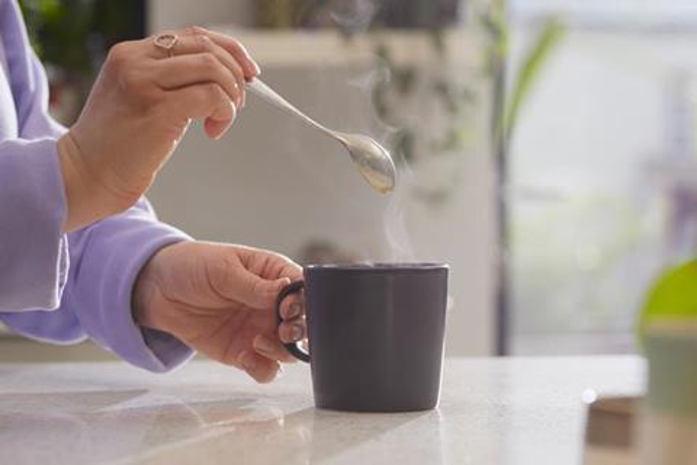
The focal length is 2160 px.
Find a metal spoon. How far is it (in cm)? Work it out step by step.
Pixel: (352, 143)
Endpoints: (251, 80), (395, 179)
Apparent span = sqrt((395 - 251)^2 + (179 - 80)^2) = 175 px
Actual span ≈ 10.9 cm
Depth = focal length * actual span / apparent span = 2160 * 10.9 / 175 = 134.5 cm
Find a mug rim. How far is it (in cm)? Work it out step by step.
Pixel: (379, 266)
Endpoints: (304, 266), (449, 266)
Apparent span = 449 - 304 = 145 px
Actual span ≈ 8.3 cm
Depth = focal length * actual span / apparent span = 2160 * 8.3 / 145 = 123.6 cm
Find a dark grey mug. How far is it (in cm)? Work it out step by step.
Pixel: (373, 334)
Endpoints: (339, 265), (413, 410)
Apparent span = sqrt((413 - 339)^2 + (410 - 265)^2) = 163 px
Actual span ≈ 9.2 cm
Depth = focal length * actual span / apparent span = 2160 * 9.2 / 163 = 121.9 cm
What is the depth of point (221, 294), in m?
1.39
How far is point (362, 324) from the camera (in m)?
1.22
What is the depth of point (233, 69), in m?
1.23
